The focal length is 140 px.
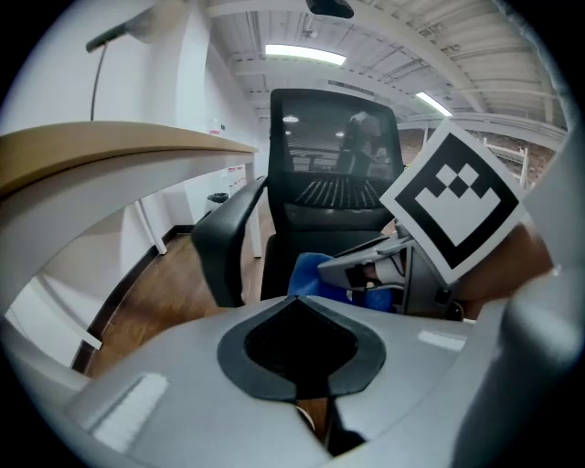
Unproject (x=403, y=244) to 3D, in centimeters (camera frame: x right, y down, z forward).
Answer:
(6.9, 0.9, 7.2)

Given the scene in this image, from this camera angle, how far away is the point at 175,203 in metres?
1.100

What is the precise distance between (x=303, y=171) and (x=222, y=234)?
0.355 meters

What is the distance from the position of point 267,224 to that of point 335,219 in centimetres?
114.9

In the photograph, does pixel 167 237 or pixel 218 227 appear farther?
pixel 167 237

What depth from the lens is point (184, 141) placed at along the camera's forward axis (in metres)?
0.135

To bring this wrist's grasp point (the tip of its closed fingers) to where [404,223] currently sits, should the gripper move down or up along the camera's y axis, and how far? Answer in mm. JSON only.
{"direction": "up", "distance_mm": 57}

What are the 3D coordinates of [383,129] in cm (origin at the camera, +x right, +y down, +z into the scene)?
(33.8, -37.5, 39.1)

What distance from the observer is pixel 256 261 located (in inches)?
39.52

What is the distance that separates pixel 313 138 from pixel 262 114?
219.70 inches

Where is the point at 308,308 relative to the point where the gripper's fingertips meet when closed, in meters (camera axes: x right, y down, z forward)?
(0.003, 0.000, -0.024)

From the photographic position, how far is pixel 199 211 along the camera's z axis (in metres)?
1.336

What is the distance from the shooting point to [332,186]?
434mm

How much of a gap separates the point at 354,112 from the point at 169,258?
1525 mm

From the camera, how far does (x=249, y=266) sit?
37.65 inches

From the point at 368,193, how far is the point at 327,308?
0.467 m

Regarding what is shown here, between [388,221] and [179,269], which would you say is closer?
[388,221]

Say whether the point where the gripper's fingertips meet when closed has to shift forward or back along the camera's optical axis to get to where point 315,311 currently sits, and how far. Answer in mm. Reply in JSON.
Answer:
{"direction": "back", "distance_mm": 30}

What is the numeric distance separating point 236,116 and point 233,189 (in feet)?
6.713

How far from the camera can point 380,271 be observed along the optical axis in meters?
0.094

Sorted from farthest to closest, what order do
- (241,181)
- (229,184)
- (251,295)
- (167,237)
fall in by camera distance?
(241,181) > (229,184) > (167,237) > (251,295)

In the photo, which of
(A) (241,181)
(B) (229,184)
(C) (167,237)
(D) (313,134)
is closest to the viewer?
(D) (313,134)

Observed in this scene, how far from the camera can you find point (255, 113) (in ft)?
13.779

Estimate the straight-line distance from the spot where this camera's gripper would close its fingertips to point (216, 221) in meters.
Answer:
0.106

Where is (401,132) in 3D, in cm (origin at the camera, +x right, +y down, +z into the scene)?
(387.8, -348.2, 351.6)

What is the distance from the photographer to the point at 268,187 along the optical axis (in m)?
0.386

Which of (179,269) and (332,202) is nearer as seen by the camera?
(332,202)
